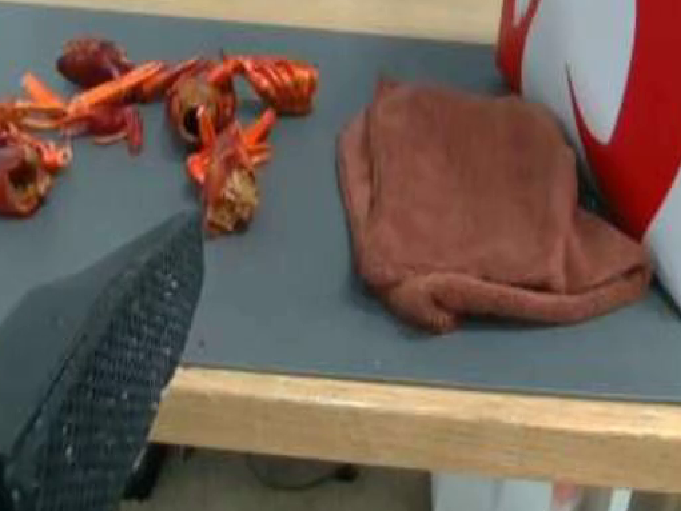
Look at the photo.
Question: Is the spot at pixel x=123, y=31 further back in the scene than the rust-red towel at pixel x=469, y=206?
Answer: yes

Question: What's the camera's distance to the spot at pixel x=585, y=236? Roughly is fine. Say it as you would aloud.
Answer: three hundred five millimetres

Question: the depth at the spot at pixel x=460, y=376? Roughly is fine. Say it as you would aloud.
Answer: two hundred sixty-three millimetres

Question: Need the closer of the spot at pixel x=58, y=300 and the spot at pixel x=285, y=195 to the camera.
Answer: the spot at pixel x=58, y=300

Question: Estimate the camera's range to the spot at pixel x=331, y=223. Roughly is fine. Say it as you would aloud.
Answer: three hundred fifty-two millimetres

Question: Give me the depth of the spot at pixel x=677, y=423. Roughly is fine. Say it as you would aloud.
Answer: two hundred forty-five millimetres

